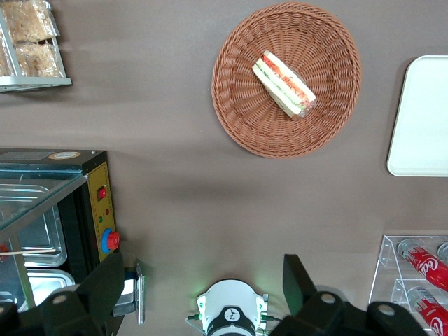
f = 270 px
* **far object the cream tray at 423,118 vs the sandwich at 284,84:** cream tray
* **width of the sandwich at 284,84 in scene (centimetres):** 6
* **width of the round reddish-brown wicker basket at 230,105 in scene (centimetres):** 29
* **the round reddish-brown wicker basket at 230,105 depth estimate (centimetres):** 58
